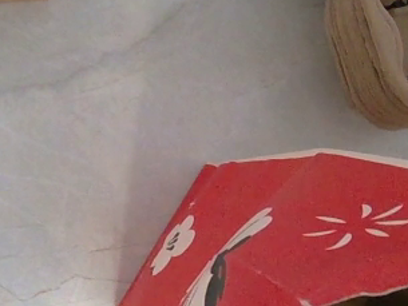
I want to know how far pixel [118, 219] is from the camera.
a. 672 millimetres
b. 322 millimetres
b. 322 millimetres

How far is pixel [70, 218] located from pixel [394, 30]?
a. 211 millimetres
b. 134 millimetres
a. 211 millimetres

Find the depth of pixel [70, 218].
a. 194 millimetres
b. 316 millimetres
b. 316 millimetres

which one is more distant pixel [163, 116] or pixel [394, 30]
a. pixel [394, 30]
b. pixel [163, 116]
b. pixel [163, 116]

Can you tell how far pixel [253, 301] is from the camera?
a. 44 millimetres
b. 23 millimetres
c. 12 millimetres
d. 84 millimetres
d. 84 millimetres

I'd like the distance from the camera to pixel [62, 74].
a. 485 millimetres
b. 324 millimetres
b. 324 millimetres

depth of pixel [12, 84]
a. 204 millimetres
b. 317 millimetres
b. 317 millimetres

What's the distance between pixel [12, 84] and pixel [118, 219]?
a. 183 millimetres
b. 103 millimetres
b. 103 millimetres

